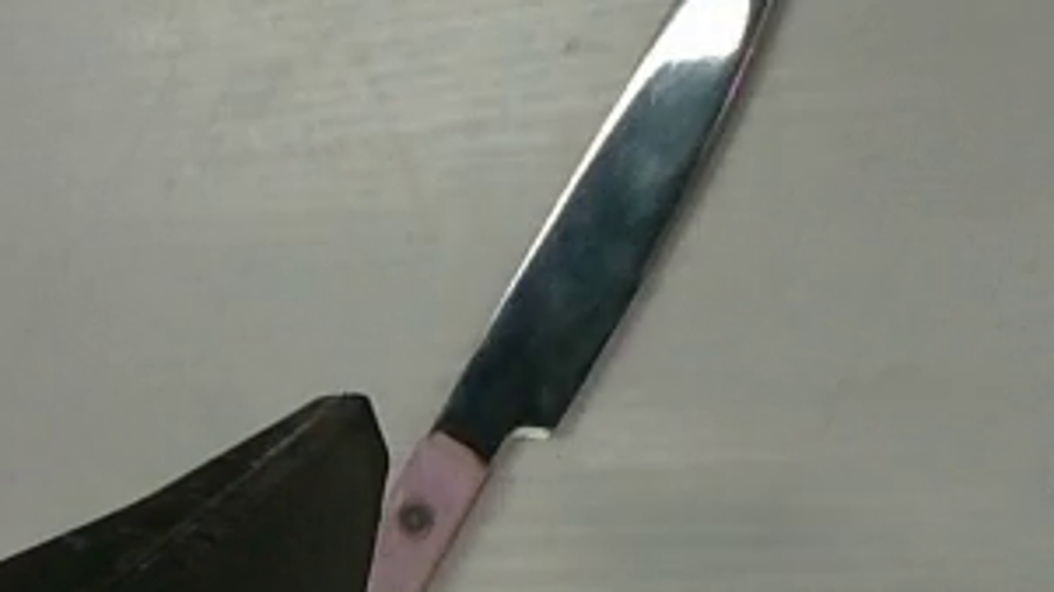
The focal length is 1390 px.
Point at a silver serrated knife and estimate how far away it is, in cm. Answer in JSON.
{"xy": [597, 246], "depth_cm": 21.5}
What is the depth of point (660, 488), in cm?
21.3
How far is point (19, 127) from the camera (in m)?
0.227
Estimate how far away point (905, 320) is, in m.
0.210
